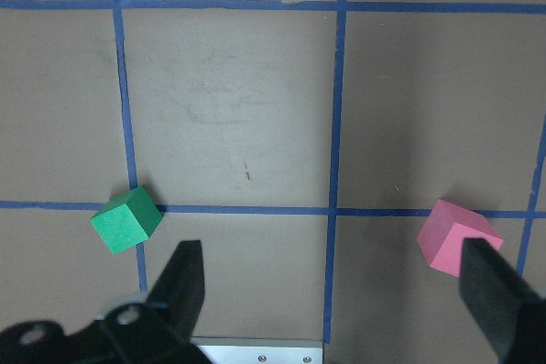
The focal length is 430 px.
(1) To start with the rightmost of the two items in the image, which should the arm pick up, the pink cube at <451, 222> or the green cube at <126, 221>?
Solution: The pink cube
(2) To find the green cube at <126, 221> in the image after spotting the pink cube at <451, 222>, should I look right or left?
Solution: Left
